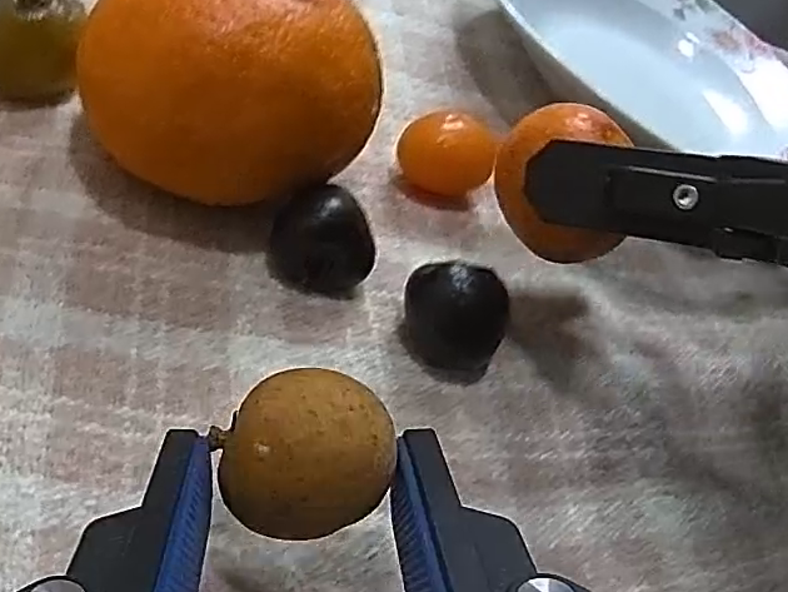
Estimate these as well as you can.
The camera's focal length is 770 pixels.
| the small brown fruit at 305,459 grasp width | 3 centimeters. |
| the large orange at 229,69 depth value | 16 centimeters. |
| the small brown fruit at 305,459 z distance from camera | 11 centimeters. |
